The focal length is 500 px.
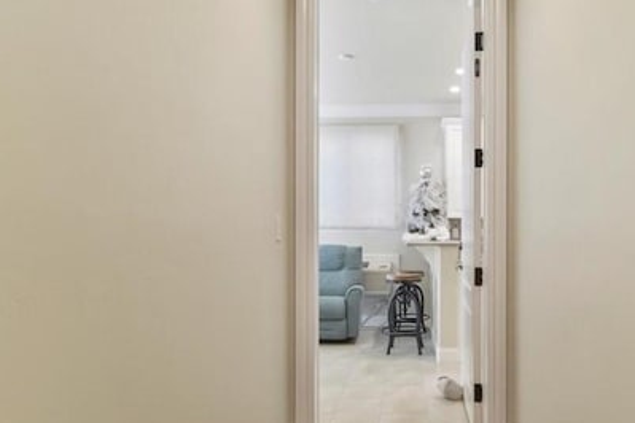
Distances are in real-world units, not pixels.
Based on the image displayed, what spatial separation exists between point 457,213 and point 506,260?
391 centimetres

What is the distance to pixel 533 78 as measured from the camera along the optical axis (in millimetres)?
1952

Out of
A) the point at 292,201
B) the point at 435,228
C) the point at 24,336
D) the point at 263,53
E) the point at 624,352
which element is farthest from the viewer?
the point at 435,228

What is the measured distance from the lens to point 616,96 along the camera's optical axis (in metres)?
1.16

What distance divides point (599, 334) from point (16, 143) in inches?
52.5

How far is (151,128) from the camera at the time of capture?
3.92 ft

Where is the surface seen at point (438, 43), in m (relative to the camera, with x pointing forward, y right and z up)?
(4.16, 1.02, 1.39)

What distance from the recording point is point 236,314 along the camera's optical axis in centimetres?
171

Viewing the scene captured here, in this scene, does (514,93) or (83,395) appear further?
(514,93)

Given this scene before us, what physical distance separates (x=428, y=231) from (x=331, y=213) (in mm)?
1648

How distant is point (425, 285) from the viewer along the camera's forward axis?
6.28 m

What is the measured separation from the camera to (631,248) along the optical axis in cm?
106

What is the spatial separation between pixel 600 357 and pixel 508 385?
113cm

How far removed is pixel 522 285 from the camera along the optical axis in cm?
208

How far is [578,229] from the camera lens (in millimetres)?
1414

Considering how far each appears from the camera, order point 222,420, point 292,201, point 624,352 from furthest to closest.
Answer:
point 292,201
point 222,420
point 624,352

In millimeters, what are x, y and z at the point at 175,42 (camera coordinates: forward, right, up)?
(1317, -334, 409)

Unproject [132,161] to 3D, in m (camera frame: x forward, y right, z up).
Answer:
(1.11, -0.37, 0.10)

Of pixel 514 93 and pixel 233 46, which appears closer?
pixel 233 46

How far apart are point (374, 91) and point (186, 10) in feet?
15.3

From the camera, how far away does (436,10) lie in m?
3.49

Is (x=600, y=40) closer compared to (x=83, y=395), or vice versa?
(x=83, y=395)

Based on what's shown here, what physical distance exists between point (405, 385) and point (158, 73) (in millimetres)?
2897
